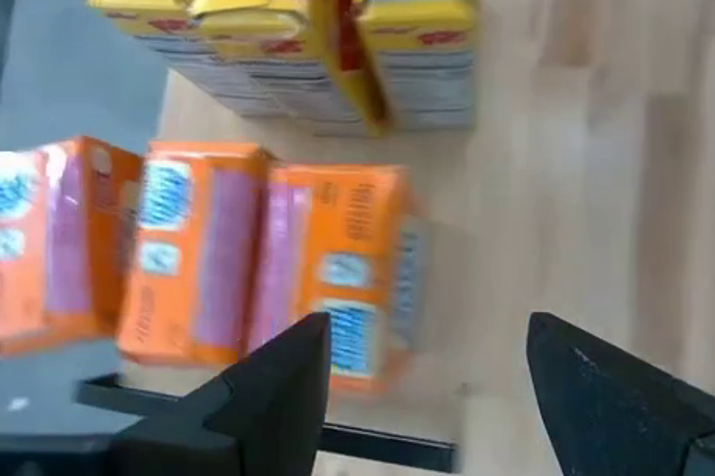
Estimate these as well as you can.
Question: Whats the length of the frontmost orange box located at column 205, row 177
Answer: 7.1 centimeters or so.

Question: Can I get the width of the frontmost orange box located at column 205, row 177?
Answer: Looks like 3.9 centimeters.

